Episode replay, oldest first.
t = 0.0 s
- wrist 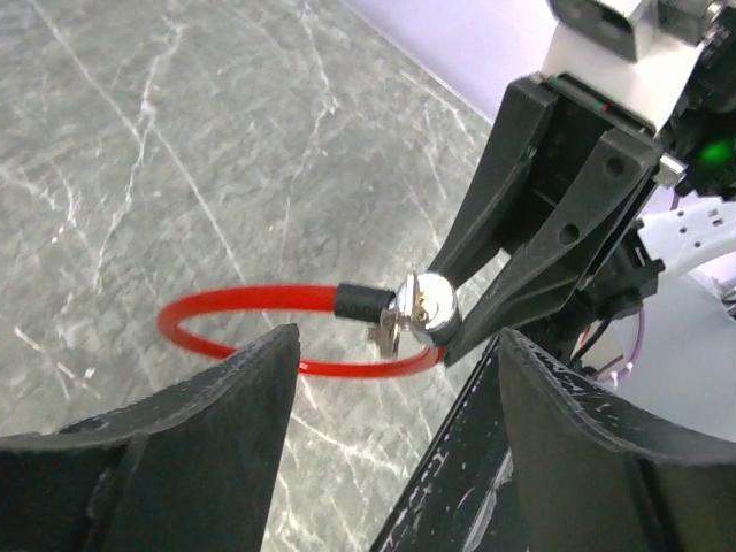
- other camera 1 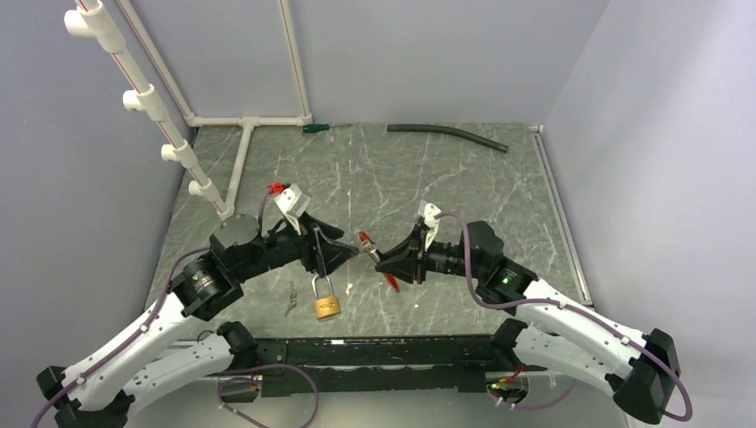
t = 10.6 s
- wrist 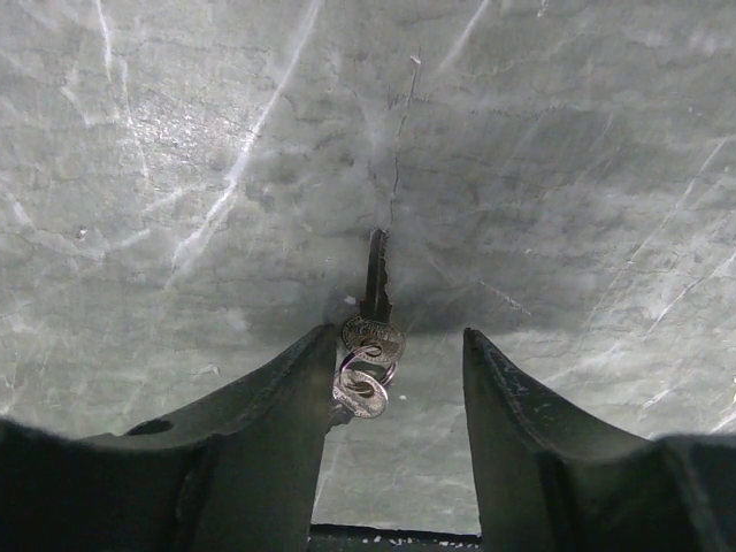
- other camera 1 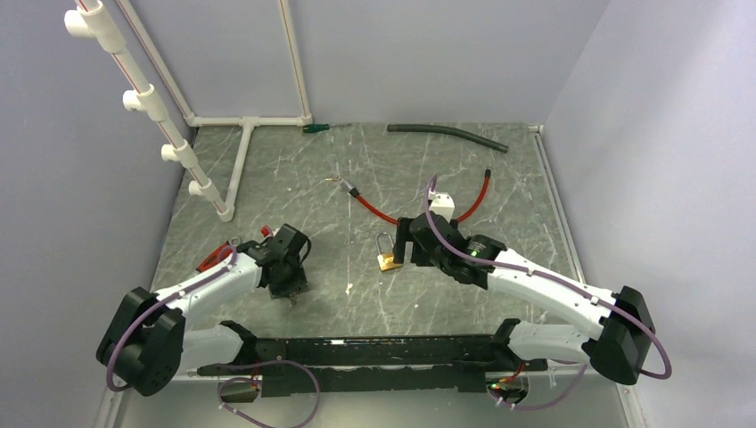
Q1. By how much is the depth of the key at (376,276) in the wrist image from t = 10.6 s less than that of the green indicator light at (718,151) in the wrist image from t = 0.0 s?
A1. 146 millimetres

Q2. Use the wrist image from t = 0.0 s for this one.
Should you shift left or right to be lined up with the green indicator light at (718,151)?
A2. right

